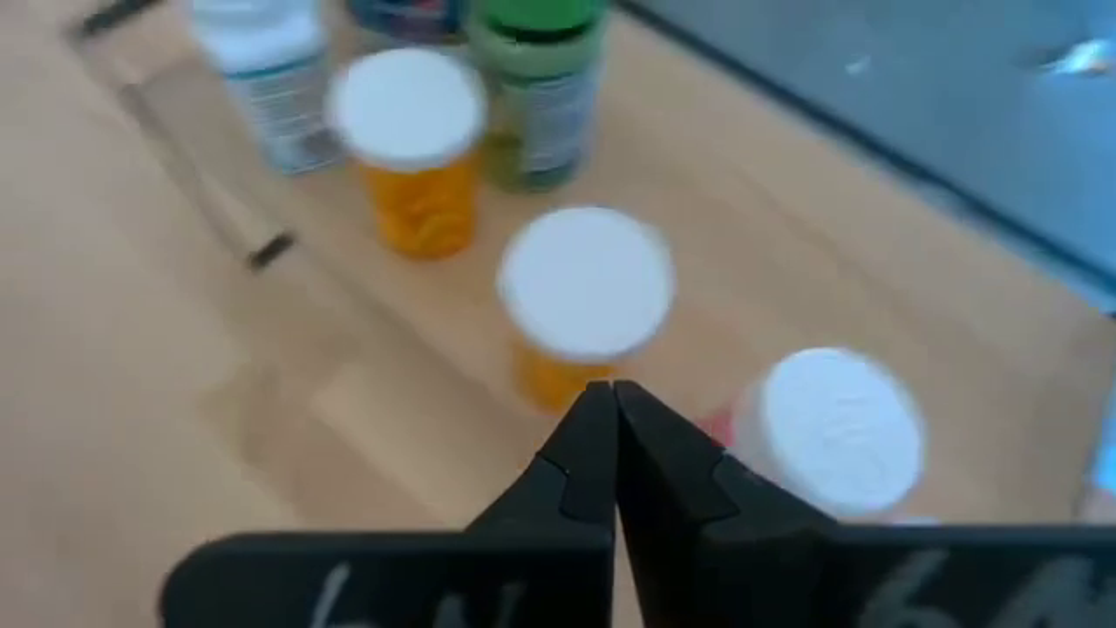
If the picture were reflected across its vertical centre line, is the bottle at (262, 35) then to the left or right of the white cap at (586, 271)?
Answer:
right
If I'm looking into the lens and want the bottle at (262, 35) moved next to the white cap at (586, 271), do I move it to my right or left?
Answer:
left
